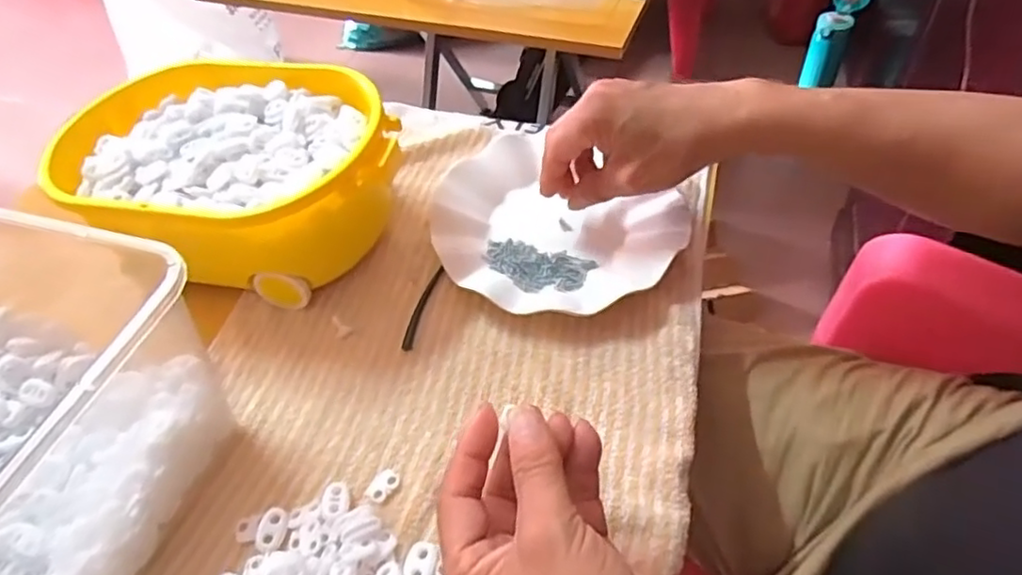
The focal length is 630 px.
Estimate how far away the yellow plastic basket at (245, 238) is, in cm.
47.3
